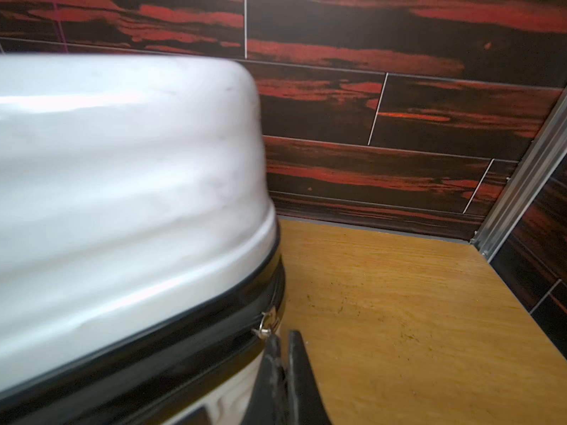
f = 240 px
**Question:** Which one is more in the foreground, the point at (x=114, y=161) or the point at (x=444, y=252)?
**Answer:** the point at (x=114, y=161)

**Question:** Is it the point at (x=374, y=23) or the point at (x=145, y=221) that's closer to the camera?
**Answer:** the point at (x=145, y=221)

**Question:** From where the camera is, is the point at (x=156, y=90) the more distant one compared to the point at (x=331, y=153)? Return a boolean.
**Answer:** false

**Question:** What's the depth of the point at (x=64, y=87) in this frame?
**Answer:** around 7.5 cm

